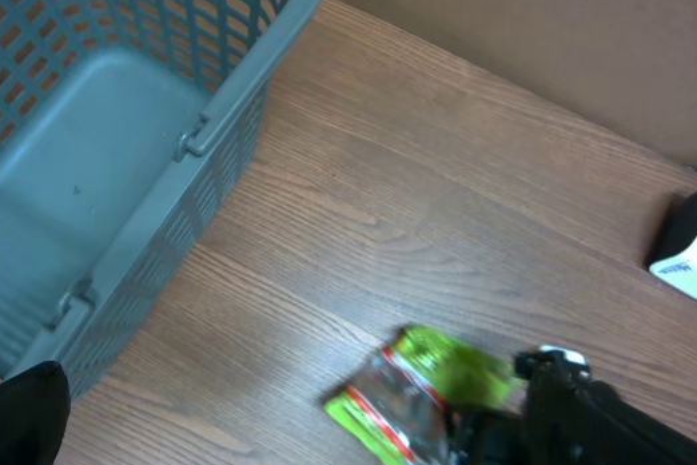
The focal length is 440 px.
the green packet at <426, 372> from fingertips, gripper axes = 14.7 cm right, 26.9 cm down, 28.5 cm forward.
